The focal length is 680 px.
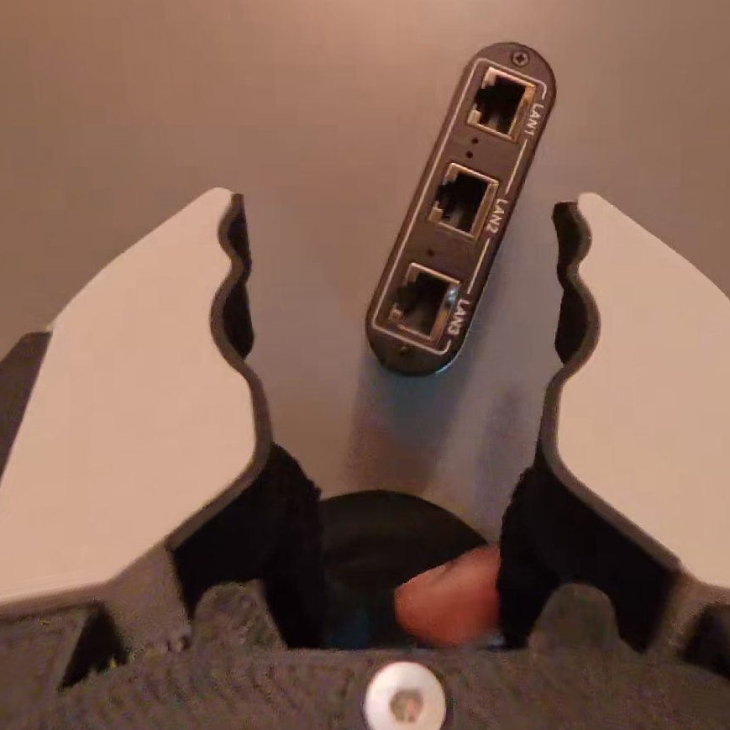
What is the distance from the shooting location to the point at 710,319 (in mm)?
91

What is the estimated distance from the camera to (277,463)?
18.7 cm

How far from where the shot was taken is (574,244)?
115 mm

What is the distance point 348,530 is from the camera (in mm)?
180

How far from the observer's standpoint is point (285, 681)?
0.057 m

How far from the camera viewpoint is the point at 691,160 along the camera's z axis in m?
0.187

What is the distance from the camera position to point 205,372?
8.7 centimetres

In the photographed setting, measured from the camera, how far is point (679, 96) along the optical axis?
18.6cm
